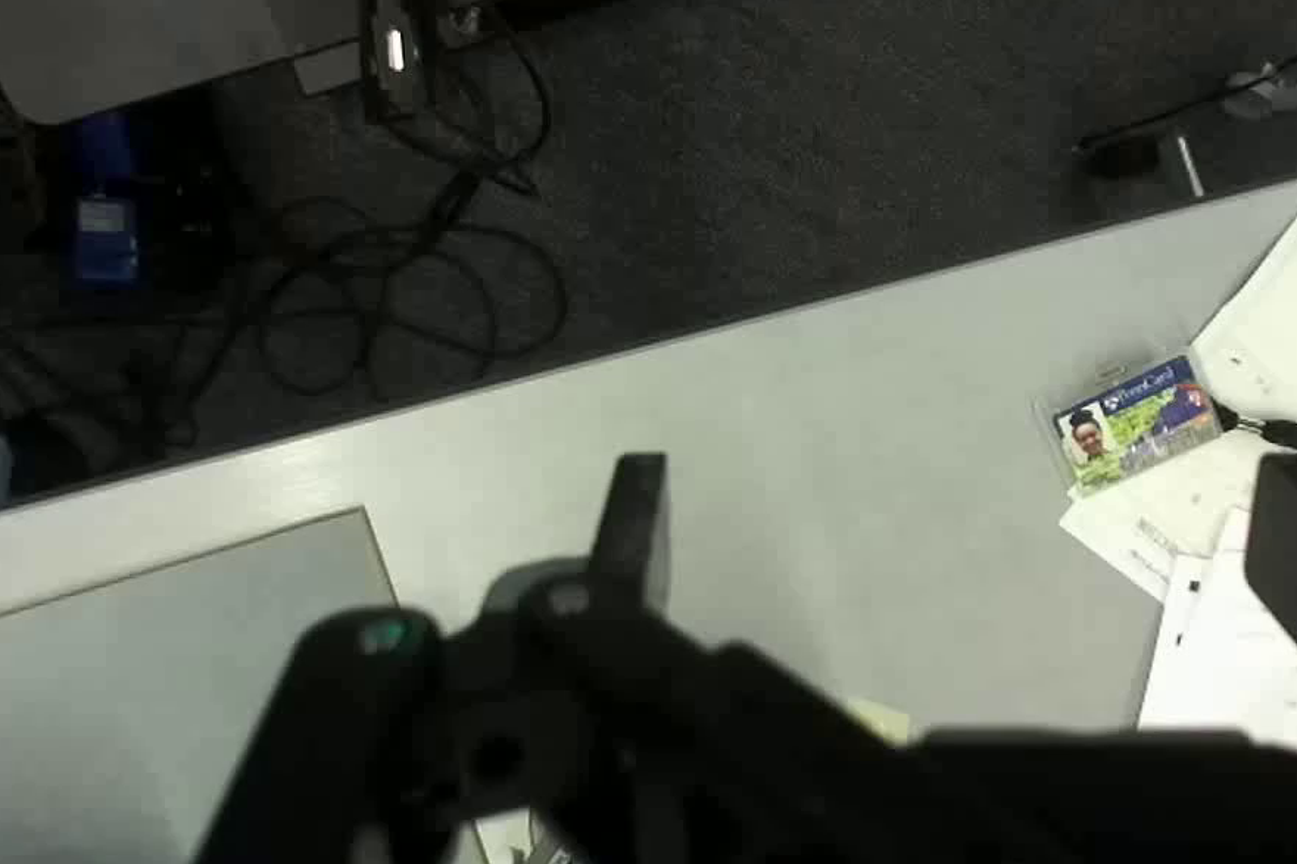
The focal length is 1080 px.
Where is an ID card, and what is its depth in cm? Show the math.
Pixel: (1144, 420)
Edges: (1065, 456), (1204, 393)
Size in pixels = √((1204 - 1065)² + (456 - 393)²) = 153 px
True size ≈ 8.7 cm
Distance = focal length · true size / size in pixels = 1080 · 8.7 / 153 = 61.4 cm
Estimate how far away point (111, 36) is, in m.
0.512
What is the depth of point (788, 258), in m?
1.288
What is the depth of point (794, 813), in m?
0.080
